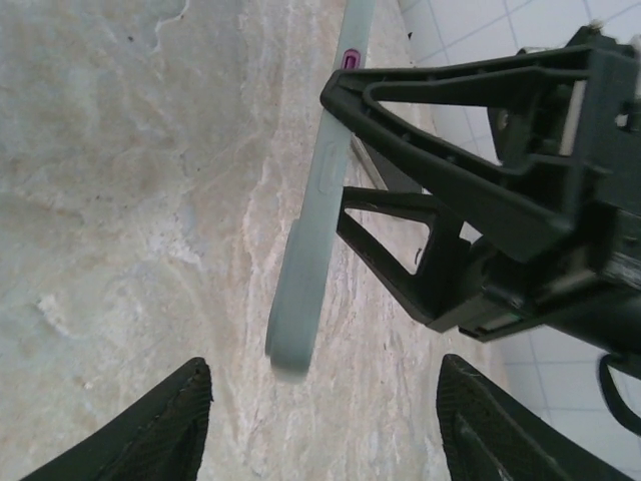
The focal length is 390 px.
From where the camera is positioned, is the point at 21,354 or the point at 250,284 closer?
the point at 21,354

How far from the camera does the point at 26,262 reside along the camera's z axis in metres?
0.182

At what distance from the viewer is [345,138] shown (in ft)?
0.407

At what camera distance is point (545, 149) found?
10.6 cm

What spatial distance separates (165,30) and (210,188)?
0.113m

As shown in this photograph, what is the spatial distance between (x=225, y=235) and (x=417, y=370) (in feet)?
0.795

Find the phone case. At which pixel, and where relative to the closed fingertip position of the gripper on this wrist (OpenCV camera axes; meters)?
(310, 251), offset (-0.004, -0.030, 0.015)

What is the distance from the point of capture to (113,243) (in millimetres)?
212

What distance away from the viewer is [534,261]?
0.134 m

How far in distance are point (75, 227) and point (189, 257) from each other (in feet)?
0.210

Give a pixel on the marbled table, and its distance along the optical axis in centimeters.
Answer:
(120, 200), 21.9 centimeters

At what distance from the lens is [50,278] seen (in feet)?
0.616

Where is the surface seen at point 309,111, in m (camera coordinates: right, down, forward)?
(-0.009, -0.119, 0.356)

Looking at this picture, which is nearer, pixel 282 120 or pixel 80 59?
pixel 80 59

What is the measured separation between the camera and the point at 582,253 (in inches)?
4.29

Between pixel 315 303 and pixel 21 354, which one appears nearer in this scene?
pixel 315 303

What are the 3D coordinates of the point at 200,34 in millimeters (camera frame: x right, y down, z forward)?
(-87, -152, 286)

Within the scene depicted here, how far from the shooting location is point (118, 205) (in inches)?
8.58

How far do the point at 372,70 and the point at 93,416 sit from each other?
0.649 ft
